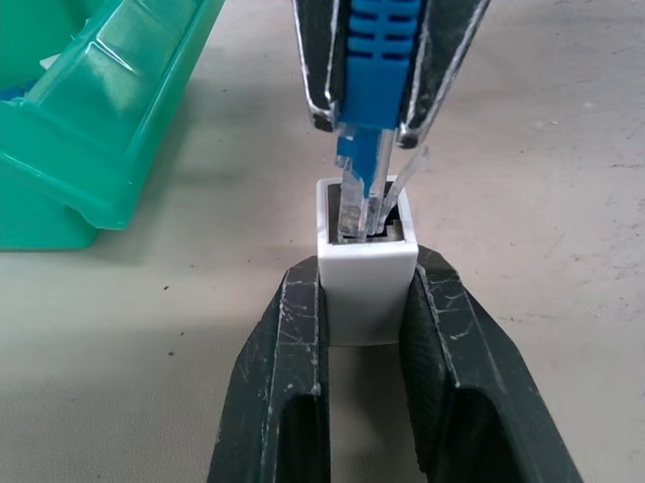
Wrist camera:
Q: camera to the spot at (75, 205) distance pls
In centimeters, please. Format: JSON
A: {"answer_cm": 9.1}
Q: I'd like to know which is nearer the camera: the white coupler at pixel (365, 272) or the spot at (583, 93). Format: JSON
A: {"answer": "white coupler at pixel (365, 272)"}
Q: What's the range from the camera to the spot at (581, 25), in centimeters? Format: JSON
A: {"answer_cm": 17.2}
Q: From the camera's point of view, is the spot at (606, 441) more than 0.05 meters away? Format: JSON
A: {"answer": true}
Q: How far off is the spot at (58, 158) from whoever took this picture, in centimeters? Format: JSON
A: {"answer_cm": 8.6}
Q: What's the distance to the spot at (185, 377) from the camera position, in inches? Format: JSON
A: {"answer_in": 3.6}
